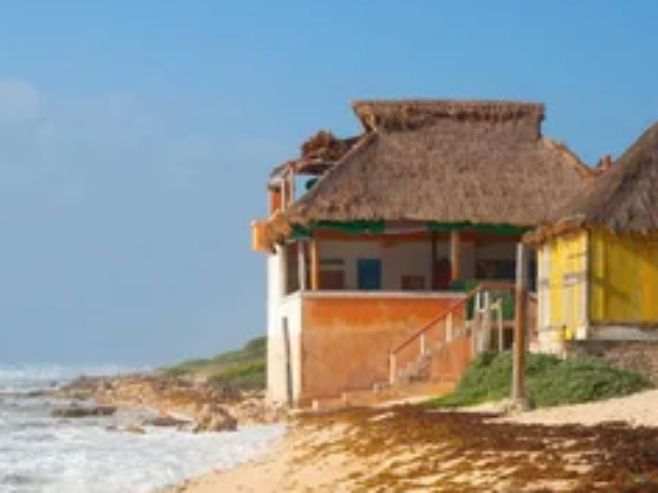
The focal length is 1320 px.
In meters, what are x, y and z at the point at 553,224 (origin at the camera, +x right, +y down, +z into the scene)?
(4.41, -0.42, 26.23)

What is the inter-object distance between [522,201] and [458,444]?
1741 centimetres

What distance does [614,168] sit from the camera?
26.2 meters

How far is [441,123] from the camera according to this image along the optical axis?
33958 millimetres

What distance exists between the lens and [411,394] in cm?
2750

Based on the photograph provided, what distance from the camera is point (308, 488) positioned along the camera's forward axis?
15190 mm

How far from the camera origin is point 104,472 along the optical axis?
19287mm

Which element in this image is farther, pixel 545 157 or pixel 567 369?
pixel 545 157

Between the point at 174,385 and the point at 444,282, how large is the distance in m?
22.4

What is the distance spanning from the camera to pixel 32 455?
22546 mm

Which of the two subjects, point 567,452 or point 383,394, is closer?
point 567,452

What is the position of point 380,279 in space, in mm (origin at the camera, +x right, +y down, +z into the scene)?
(1326, 873, 34141)

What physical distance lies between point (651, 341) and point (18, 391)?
130 ft

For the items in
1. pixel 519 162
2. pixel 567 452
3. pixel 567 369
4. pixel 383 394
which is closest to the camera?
pixel 567 452

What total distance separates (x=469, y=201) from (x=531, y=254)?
6.43ft

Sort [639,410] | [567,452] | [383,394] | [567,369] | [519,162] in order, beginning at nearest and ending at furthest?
[567,452], [639,410], [567,369], [383,394], [519,162]

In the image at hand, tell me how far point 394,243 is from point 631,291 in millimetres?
10026

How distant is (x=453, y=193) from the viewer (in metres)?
31.9

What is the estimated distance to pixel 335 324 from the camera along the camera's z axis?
2926cm

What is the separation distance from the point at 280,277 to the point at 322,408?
23.0 ft

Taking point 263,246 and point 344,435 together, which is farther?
point 263,246

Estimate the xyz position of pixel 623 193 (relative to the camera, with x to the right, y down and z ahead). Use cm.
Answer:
(552, -98, 2510)

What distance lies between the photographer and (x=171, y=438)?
25608mm
